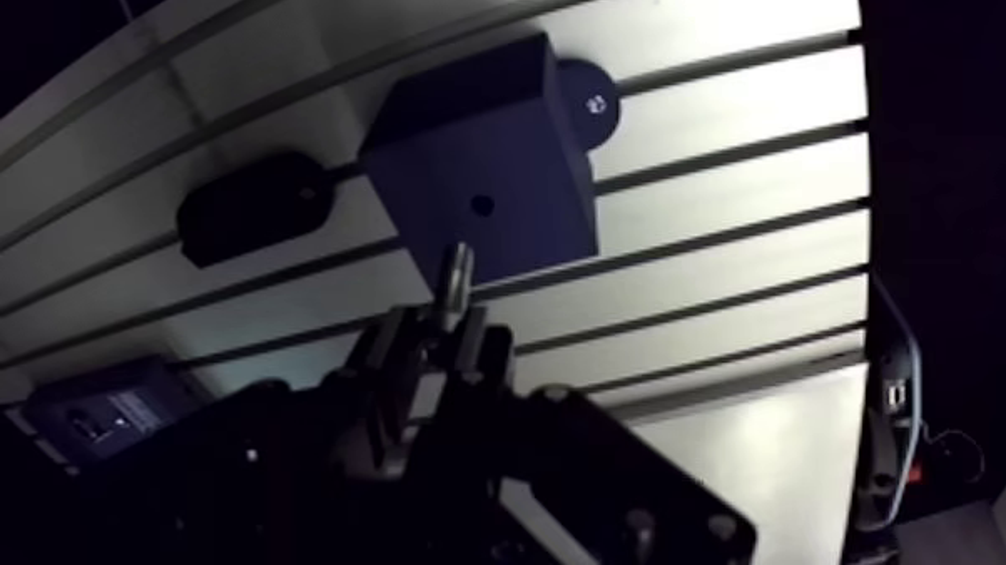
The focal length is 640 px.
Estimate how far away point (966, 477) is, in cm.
231.0
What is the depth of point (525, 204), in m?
0.246
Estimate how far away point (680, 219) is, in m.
0.337
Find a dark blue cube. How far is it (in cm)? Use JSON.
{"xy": [473, 157], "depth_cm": 23.3}
